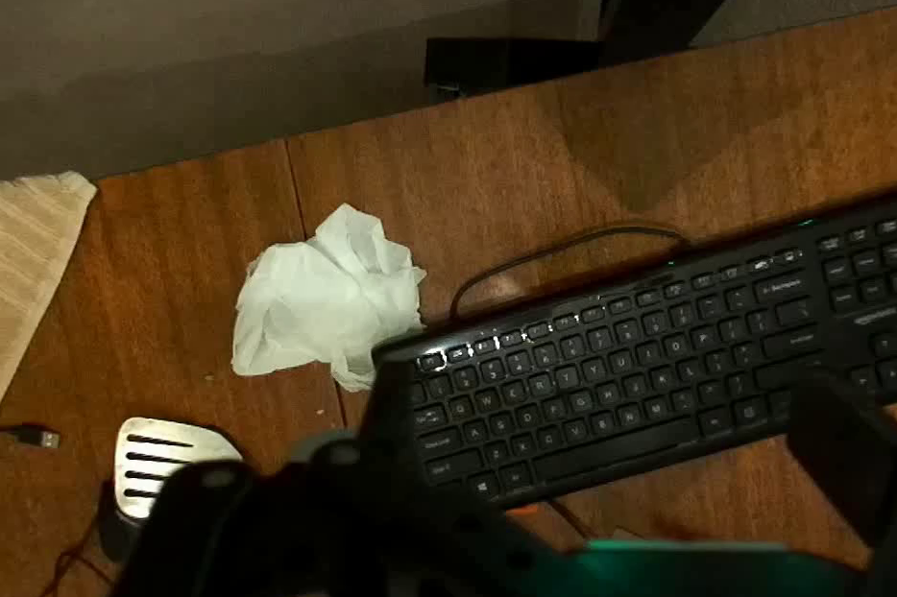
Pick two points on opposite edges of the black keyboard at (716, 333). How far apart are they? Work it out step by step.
Real size: about 13.6 cm
Endpoints: (693, 252), (747, 442)
Size in pixels = sqrt((747 - 693)^2 + (442 - 252)^2) = 198 px
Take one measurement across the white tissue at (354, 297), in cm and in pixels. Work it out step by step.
Real size: about 12.4 cm
Endpoints: (245, 282), (418, 307)
Size in pixels = sqrt((418 - 245)^2 + (307 - 282)^2) = 175 px
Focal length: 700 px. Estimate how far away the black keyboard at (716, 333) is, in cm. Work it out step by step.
Distance = focal length * real size / size in pixels = 700 * 13.6 / 198 = 48.1 cm
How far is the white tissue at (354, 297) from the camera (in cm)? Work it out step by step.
Distance = focal length * real size / size in pixels = 700 * 12.4 / 175 = 49.6 cm
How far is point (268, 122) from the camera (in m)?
1.245
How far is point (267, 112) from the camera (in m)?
1.244
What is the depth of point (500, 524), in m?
0.092
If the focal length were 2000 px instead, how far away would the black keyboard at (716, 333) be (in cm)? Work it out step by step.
Distance = focal length * real size / size in pixels = 2000 * 13.6 / 198 = 137.4 cm
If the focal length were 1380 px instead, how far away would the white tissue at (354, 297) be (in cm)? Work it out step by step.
Distance = focal length * real size / size in pixels = 1380 * 12.4 / 175 = 97.8 cm
